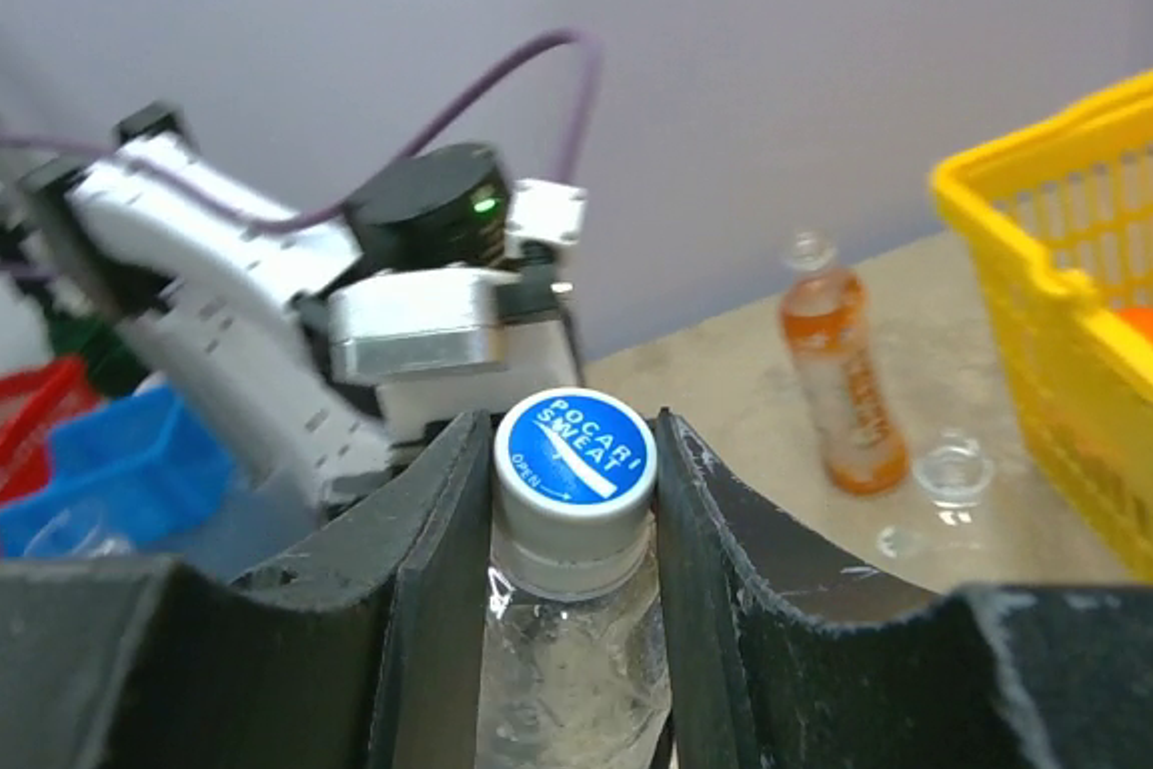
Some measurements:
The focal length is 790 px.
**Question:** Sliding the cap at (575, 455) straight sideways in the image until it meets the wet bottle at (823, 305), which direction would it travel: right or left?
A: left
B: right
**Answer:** B

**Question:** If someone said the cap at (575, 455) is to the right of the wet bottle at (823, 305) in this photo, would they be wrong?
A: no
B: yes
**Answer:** B

